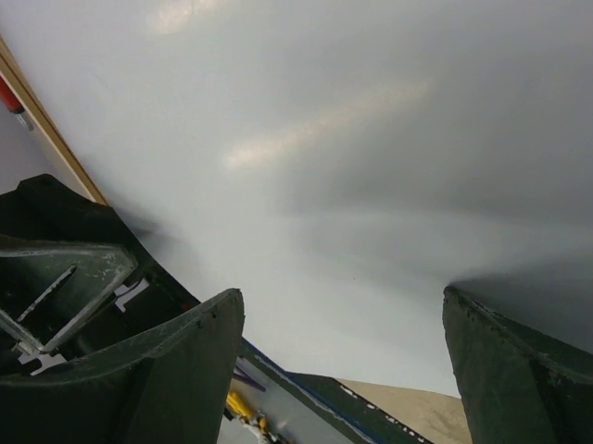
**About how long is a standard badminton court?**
About 13.4 metres

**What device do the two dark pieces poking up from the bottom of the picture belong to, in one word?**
Gripper

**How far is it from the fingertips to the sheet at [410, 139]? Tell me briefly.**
Distance from the fingertips to the sheet at [410, 139]: 6.4 cm.

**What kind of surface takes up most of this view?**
It is a smooth, slightly shiny white surface.

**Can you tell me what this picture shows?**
It shows a close view of a broad, plain white surface between two dark gripper fingers, with black equipment on the left and a few colourful items near the edges.

